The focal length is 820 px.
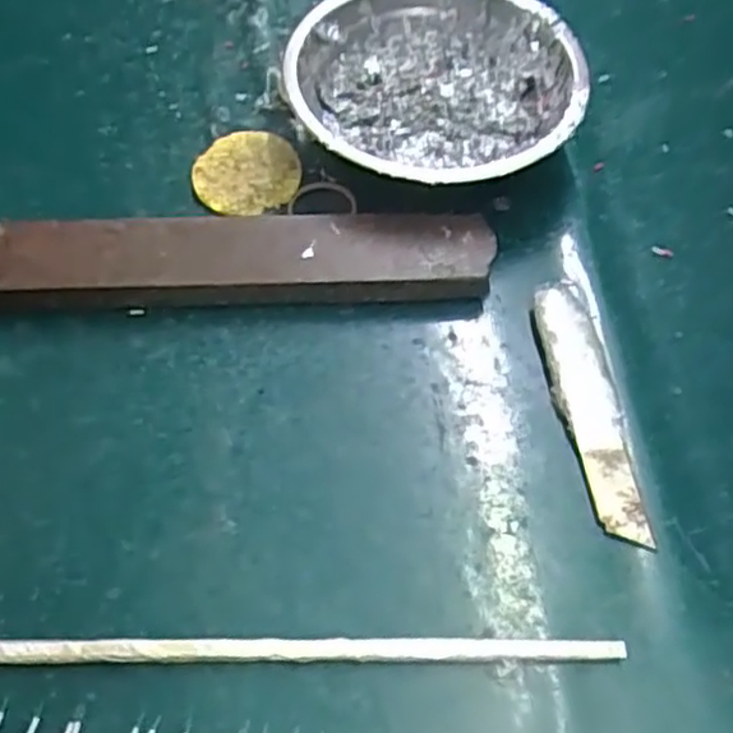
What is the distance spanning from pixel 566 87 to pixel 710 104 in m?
0.088

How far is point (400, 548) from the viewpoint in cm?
27.4

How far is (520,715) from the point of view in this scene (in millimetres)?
248

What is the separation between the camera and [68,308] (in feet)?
1.060

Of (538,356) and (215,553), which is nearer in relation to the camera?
(215,553)

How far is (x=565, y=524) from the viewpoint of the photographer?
11.01 inches

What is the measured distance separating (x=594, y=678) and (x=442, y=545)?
0.202 ft

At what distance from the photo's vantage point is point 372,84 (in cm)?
36.9

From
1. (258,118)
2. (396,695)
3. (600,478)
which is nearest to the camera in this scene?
(396,695)

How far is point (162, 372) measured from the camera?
1.017ft

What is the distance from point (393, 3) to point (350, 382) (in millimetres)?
180

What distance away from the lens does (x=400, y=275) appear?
0.313m

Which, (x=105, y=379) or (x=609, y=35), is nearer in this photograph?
(x=105, y=379)

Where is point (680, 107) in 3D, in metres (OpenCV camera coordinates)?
(0.144, -0.119, 0.371)

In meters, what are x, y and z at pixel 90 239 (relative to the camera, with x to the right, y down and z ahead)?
(-0.110, -0.051, 0.325)

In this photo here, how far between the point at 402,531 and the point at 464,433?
1.71 inches

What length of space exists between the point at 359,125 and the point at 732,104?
0.176 m

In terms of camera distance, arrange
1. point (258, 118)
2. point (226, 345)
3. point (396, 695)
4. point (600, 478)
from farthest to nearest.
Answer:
1. point (258, 118)
2. point (226, 345)
3. point (600, 478)
4. point (396, 695)

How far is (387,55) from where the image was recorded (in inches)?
14.55

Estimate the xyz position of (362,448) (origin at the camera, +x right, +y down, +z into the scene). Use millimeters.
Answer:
(-2, 30, 294)

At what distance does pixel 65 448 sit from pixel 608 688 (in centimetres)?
20.1

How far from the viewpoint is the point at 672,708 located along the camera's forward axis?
0.825 ft

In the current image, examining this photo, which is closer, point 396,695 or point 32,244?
point 396,695
